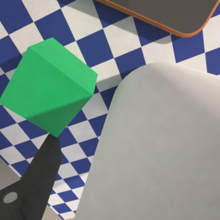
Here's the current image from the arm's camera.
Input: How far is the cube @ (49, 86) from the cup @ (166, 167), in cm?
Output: 7 centimetres
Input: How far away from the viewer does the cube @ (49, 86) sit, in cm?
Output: 8 centimetres
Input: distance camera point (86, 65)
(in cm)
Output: 11 centimetres
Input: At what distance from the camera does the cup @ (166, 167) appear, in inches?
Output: 1 inch
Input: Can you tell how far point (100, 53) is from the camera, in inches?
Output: 4 inches
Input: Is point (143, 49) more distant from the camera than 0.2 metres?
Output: No
